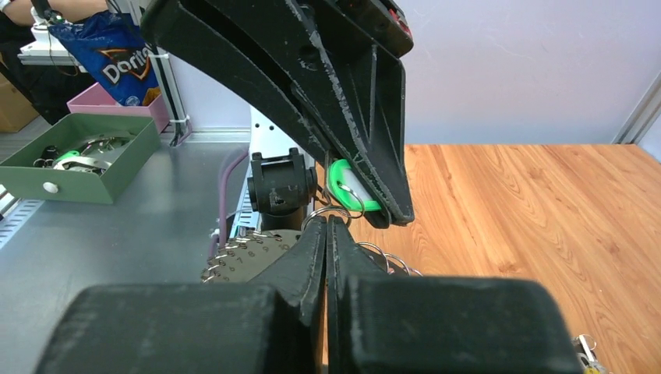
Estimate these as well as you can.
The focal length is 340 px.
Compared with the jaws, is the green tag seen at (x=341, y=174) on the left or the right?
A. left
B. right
B. right
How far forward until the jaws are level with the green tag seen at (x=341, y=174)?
0.6 centimeters
